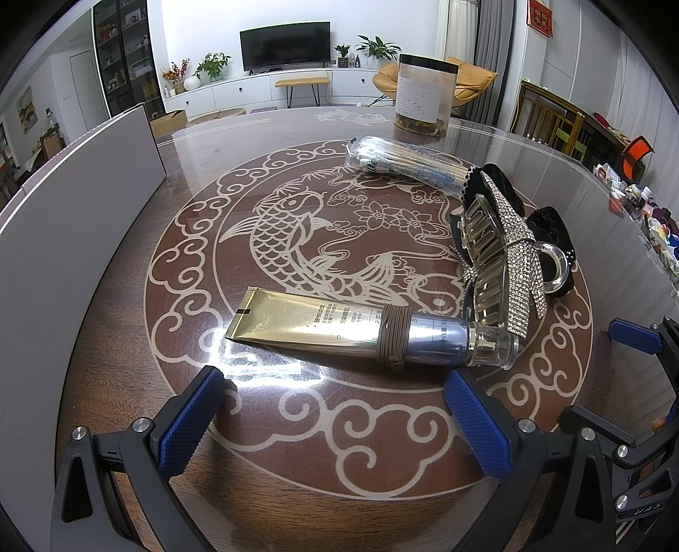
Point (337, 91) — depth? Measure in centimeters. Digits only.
216.6
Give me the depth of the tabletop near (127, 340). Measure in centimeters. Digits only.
13.5
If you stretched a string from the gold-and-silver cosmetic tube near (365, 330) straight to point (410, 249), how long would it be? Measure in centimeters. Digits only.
8.4
